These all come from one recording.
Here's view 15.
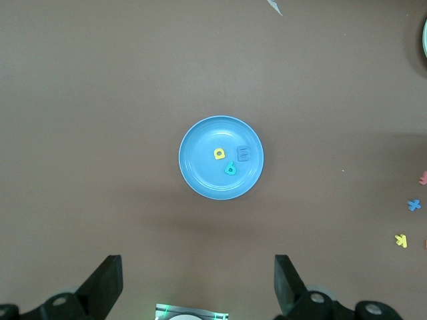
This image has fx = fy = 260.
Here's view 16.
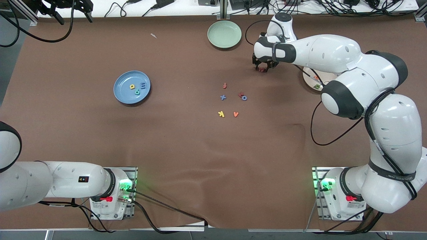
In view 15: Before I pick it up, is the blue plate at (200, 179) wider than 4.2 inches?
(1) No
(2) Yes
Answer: (2) Yes
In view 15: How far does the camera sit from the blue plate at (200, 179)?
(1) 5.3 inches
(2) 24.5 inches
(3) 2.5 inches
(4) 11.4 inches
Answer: (2) 24.5 inches
